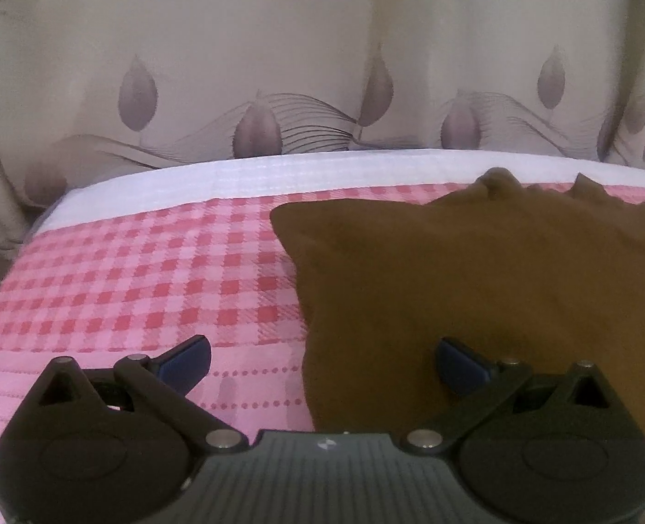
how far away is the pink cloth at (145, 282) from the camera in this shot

approximately 23.1 centimeters

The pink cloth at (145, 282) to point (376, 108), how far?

approximately 29.0 centimeters

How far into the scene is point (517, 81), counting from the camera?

approximately 33.2 centimeters

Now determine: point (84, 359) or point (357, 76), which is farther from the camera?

point (357, 76)

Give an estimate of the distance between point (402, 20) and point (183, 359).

approximately 35.3 centimeters

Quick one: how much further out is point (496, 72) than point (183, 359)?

approximately 21.5 centimeters

